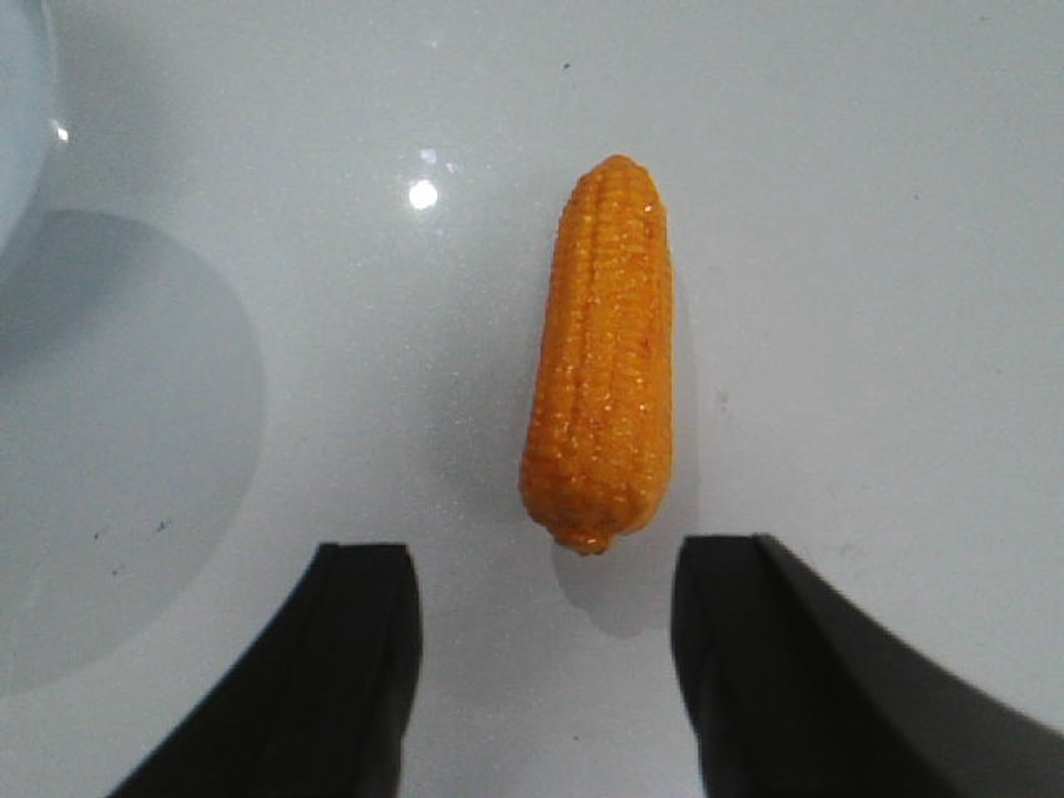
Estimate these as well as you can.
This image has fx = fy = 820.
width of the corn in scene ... 0.04 metres.
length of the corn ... 0.13 metres.
